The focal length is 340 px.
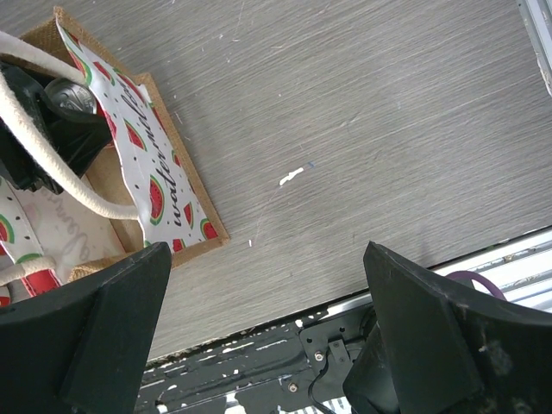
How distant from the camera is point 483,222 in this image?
0.362 meters

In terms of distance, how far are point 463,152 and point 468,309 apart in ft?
1.109

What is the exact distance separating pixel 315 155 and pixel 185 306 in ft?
0.791

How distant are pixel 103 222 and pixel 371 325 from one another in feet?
1.087

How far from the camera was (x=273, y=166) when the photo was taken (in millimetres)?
389

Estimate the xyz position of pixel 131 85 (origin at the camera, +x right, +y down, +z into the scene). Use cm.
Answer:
(-14.4, -12.9, 34.6)

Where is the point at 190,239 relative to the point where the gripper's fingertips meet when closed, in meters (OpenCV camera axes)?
(-0.078, 0.010, 0.184)

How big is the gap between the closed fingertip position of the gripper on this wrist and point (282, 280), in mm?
258

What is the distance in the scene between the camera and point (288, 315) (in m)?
0.405

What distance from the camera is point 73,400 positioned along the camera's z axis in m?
0.079

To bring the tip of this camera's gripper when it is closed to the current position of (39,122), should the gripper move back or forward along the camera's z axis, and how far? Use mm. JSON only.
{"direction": "forward", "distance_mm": 61}

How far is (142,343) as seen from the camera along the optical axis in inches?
4.71

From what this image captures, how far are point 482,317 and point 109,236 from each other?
412 mm

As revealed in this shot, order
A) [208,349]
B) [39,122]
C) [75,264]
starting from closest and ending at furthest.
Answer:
[39,122], [75,264], [208,349]

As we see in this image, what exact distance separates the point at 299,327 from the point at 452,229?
0.204 metres

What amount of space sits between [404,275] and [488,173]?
1.055 feet

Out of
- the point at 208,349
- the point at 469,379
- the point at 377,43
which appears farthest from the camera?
the point at 208,349

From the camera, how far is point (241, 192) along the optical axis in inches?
15.62

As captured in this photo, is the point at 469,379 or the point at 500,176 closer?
the point at 469,379

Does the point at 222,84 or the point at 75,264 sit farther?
the point at 222,84

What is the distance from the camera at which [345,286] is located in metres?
0.389

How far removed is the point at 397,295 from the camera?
0.369 feet

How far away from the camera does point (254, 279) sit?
1.324 ft

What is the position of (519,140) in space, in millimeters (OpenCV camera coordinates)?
(260, -74, 351)

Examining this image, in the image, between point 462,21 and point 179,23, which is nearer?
point 462,21

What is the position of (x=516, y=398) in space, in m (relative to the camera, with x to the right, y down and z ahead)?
(0.045, 0.035, 0.062)

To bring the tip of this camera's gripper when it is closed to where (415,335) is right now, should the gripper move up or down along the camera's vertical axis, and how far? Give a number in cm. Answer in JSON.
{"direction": "down", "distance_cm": 1.9}
